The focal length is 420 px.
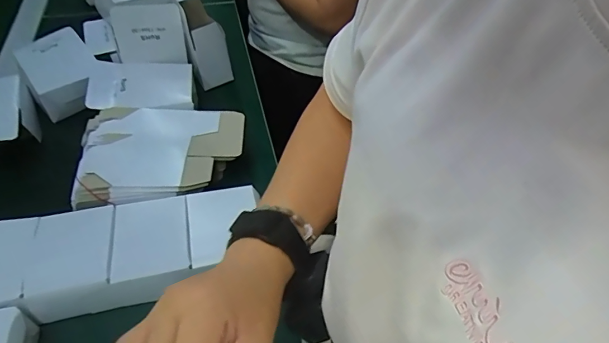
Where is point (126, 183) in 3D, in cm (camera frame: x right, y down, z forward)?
(-21.5, 1.5, 50.6)

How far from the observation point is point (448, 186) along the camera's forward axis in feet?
0.582

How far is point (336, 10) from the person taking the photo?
821 millimetres

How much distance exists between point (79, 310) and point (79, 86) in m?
0.362

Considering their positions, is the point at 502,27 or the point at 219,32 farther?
the point at 219,32

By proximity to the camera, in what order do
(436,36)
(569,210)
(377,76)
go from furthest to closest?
(377,76) > (436,36) > (569,210)

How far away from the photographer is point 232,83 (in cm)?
73.9

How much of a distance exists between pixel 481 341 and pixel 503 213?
50 millimetres

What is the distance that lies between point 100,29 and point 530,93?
2.494 feet

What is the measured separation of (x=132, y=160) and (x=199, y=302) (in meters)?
0.367

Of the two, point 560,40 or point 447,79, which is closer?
point 560,40

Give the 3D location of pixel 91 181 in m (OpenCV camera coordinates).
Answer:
(-0.258, 0.012, 0.507)

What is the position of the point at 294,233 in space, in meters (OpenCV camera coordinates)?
(-0.007, 0.043, 0.291)

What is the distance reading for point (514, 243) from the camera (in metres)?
0.157

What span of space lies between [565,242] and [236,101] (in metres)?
0.663

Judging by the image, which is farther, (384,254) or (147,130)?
(147,130)

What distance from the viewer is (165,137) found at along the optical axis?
0.578 meters

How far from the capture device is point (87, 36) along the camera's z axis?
71.2cm

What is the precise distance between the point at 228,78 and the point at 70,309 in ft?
1.433

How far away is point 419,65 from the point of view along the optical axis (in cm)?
18.9

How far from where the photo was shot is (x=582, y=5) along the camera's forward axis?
0.148 metres

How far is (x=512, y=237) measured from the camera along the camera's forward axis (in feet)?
0.519

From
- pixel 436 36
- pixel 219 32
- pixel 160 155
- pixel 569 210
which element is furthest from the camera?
pixel 219 32
